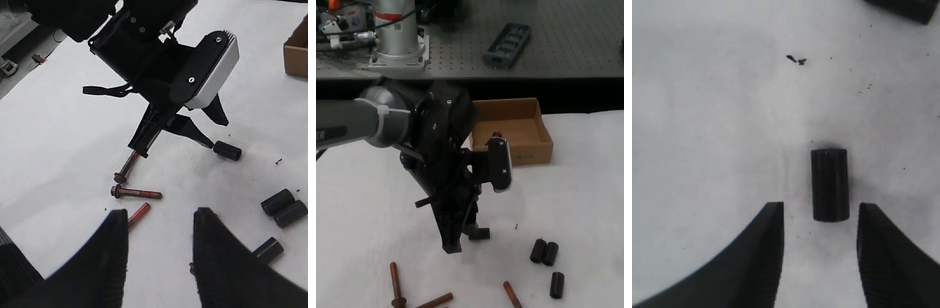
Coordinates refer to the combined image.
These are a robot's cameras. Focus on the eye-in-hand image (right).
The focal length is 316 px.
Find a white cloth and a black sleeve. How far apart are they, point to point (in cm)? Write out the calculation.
White cloth: pixel (710, 115), depth ≈ 16.8 cm
Black sleeve: pixel (829, 185), depth ≈ 14.5 cm
Difference in the image plane ≈ 7.1 cm
Depth difference = 16.8 − 14.5 = 2.3 cm
Straight-line distance = √(difference in the image plane² + depth difference²) = √(7.1² + 2.3²) = 7.5 cm
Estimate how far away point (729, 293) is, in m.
0.063
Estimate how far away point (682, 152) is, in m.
0.170
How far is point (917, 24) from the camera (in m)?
0.154
